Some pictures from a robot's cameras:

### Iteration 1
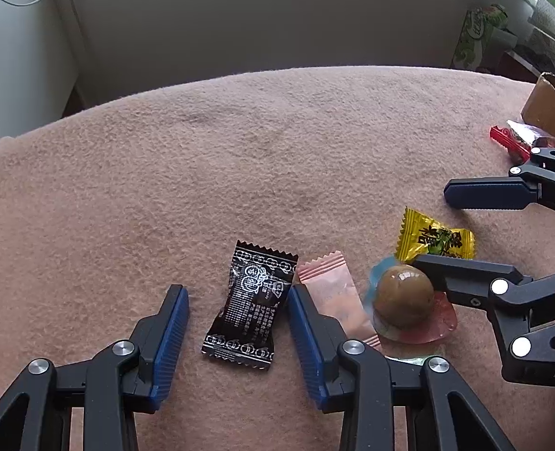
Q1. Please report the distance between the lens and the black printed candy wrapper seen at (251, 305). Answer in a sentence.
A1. The camera is separated from the black printed candy wrapper seen at (251, 305) by 112 millimeters.

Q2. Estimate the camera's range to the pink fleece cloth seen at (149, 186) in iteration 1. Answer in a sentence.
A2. The distance between the camera and the pink fleece cloth seen at (149, 186) in iteration 1 comes out to 148 millimeters.

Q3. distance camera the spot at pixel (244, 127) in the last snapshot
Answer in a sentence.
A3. From the lens, the spot at pixel (244, 127) in the last snapshot is about 175 millimeters away.


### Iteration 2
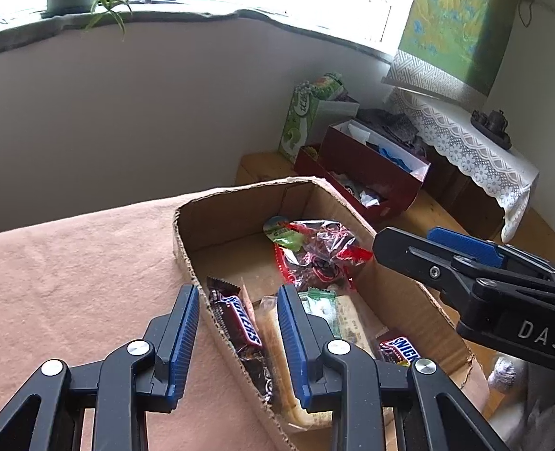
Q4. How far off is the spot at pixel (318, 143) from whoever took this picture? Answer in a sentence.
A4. From the lens, the spot at pixel (318, 143) is about 898 millimeters away.

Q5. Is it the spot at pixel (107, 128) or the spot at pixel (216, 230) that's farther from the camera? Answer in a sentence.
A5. Out of the spot at pixel (107, 128) and the spot at pixel (216, 230), the one further from the camera is the spot at pixel (107, 128).


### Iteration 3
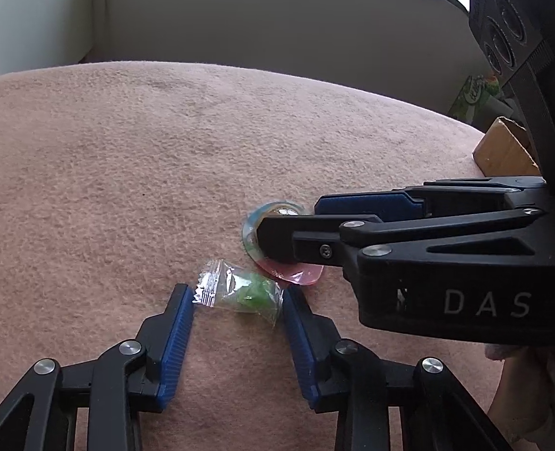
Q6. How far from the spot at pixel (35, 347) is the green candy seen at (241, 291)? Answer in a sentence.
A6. The green candy seen at (241, 291) and the spot at pixel (35, 347) are 93 millimeters apart.

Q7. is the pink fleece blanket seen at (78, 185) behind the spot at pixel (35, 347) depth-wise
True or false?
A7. True

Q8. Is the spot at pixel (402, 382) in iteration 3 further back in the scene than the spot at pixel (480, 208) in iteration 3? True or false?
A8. False

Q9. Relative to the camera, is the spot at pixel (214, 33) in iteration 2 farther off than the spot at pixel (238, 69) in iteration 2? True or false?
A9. False

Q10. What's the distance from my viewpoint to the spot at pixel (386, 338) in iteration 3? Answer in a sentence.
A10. The depth at the spot at pixel (386, 338) in iteration 3 is 129 millimeters.

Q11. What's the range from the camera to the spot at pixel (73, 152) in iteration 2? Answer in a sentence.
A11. The spot at pixel (73, 152) in iteration 2 has a depth from the camera of 574 millimeters.

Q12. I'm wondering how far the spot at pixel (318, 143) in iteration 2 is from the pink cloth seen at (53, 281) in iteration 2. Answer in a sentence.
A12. The real-world distance between the pink cloth seen at (53, 281) in iteration 2 and the spot at pixel (318, 143) in iteration 2 is approximately 826 millimeters.

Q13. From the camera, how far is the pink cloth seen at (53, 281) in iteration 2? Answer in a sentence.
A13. The distance from the camera to the pink cloth seen at (53, 281) in iteration 2 is 211 millimeters.

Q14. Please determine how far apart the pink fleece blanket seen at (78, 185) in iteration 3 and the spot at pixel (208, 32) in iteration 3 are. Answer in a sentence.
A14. The straight-line distance between the pink fleece blanket seen at (78, 185) in iteration 3 and the spot at pixel (208, 32) in iteration 3 is 593 millimeters.

